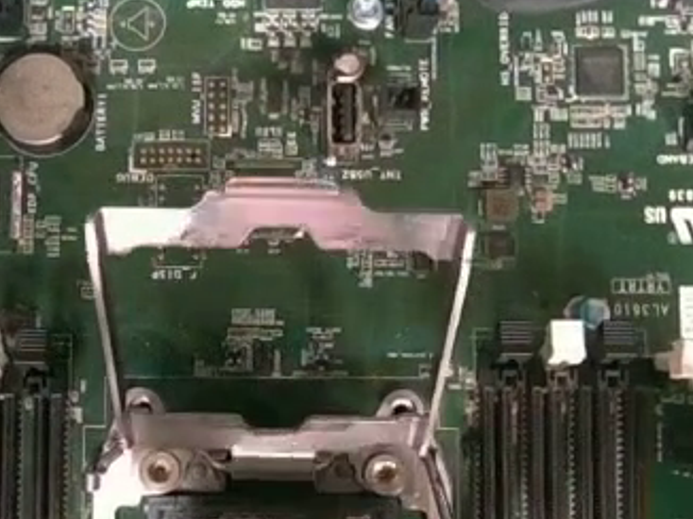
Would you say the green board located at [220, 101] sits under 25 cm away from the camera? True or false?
True.
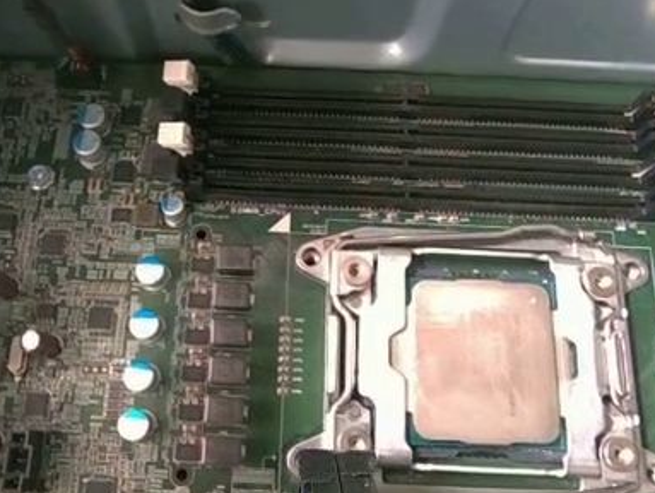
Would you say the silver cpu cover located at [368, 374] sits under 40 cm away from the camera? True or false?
True.
